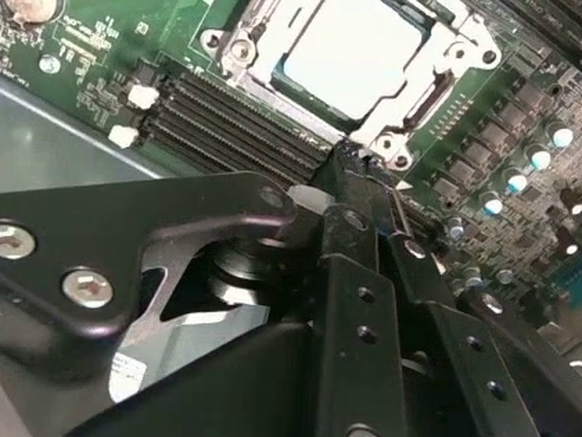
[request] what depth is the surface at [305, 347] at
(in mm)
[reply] 83 mm
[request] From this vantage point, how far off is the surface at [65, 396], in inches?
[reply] 2.7 in
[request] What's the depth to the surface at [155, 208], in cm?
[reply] 9.1 cm
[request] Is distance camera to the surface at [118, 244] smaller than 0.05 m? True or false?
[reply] False
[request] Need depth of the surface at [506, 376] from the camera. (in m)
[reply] 0.086 m
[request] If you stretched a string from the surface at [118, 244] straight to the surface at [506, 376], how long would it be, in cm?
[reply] 6.3 cm
